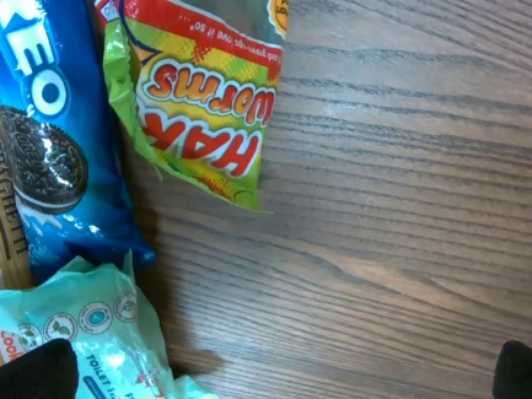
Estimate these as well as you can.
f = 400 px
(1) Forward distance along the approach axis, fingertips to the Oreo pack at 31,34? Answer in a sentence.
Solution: The axial distance from the jaws to the Oreo pack at 31,34 is 9.7 cm.
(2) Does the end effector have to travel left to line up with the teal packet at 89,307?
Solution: Yes
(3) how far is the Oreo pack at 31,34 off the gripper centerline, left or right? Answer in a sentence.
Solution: The TCP must translate sideways to align with the Oreo pack at 31,34, by 9.6 cm left.
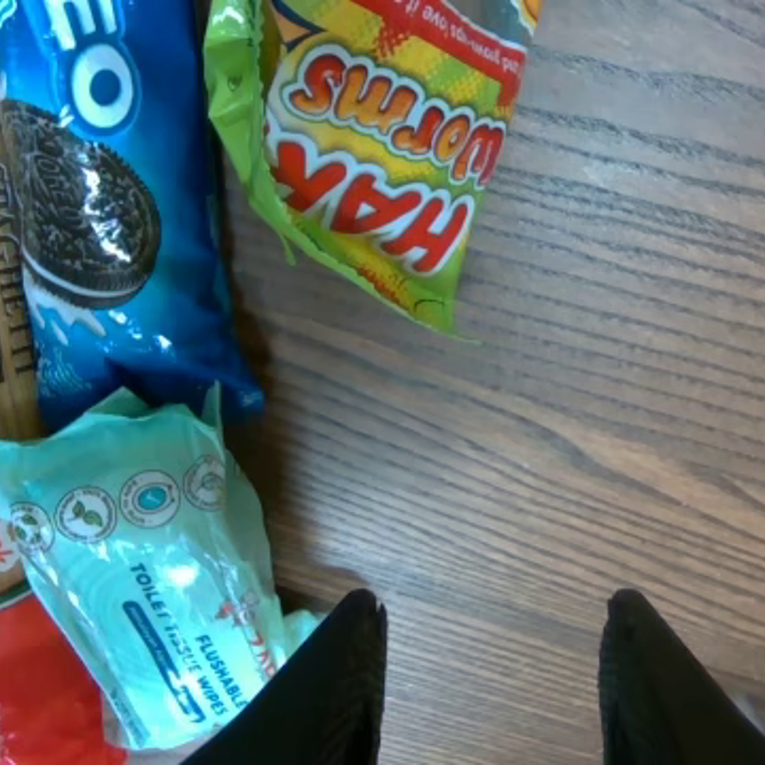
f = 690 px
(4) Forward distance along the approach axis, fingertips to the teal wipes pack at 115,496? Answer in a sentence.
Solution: The axial distance from the jaws to the teal wipes pack at 115,496 is 7.0 cm.
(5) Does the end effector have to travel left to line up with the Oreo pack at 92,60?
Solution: Yes
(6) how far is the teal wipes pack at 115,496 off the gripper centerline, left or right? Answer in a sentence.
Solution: The TCP must translate sideways to align with the teal wipes pack at 115,496, by 9.1 cm left.
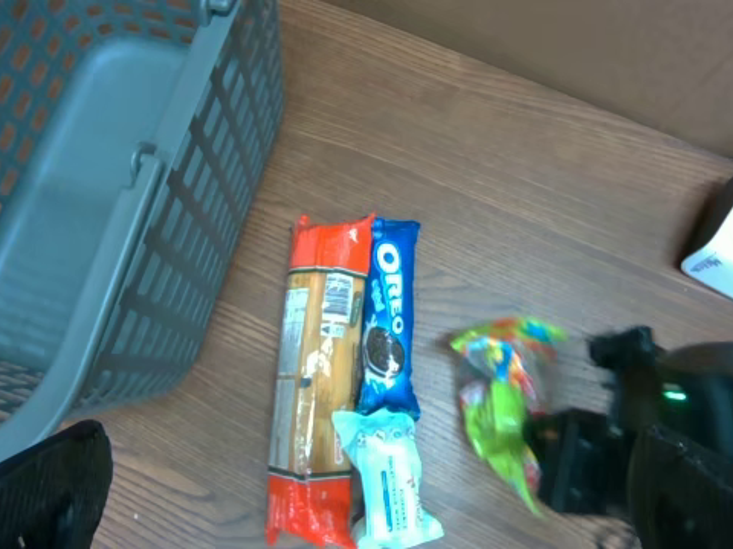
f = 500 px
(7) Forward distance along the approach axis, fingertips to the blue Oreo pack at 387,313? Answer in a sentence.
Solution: The axial distance from the jaws to the blue Oreo pack at 387,313 is 32.7 cm.
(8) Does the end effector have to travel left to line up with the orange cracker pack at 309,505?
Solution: Yes
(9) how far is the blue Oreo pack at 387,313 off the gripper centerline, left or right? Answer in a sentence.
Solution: The TCP must translate sideways to align with the blue Oreo pack at 387,313, by 2.2 cm right.
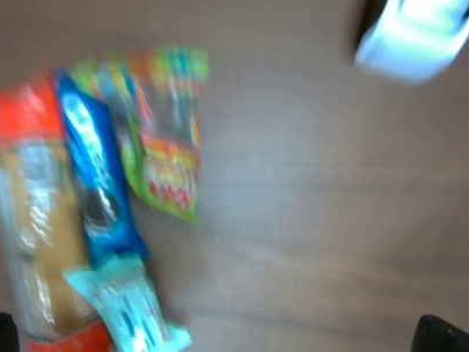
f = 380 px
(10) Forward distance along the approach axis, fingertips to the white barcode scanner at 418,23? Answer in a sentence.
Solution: The axial distance from the jaws to the white barcode scanner at 418,23 is 33.2 cm.
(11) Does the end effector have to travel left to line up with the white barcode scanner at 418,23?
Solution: No
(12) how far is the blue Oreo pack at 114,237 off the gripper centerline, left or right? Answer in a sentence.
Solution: The TCP must translate sideways to align with the blue Oreo pack at 114,237, by 9.3 cm left.
